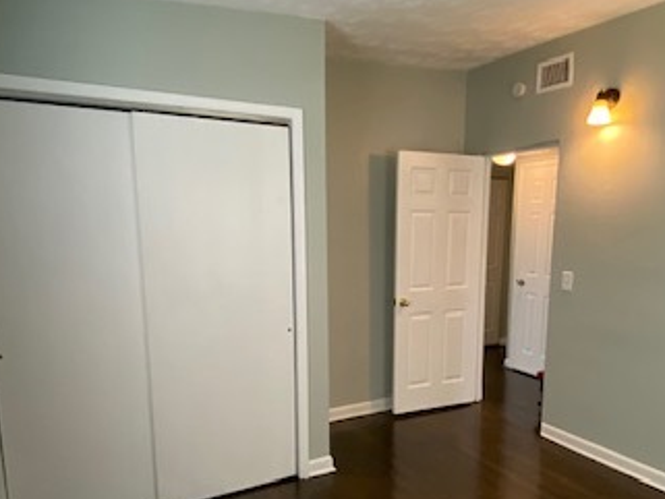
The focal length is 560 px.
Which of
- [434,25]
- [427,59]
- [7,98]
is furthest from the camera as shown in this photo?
[427,59]

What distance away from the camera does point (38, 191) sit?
2574 mm

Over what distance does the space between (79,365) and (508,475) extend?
7.62 ft

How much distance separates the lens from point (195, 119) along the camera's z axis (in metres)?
2.82

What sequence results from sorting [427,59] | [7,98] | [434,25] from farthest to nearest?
[427,59] → [434,25] → [7,98]

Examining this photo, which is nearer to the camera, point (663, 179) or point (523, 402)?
point (663, 179)

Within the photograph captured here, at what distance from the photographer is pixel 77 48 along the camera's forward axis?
104 inches

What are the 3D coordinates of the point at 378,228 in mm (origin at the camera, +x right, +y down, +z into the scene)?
(353, -130, 4103)

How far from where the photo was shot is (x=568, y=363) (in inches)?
132

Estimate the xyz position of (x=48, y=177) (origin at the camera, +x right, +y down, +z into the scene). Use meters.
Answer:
(-1.20, -0.29, 2.59)

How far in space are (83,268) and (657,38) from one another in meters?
3.00

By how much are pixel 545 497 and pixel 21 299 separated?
2694 millimetres

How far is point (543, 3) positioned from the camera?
2.79 meters

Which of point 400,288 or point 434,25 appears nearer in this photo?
point 434,25

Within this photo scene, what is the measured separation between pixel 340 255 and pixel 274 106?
4.42 feet

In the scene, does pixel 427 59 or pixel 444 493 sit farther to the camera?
pixel 427 59

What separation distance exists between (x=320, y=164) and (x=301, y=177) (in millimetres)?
126

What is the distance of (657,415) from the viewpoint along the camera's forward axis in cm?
279

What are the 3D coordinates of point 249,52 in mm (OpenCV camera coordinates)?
(-383, -937, 2908)

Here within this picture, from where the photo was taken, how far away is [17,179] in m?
2.55

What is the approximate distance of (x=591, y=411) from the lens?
318 cm

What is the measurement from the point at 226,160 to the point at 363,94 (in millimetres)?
1482

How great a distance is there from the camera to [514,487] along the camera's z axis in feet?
9.37
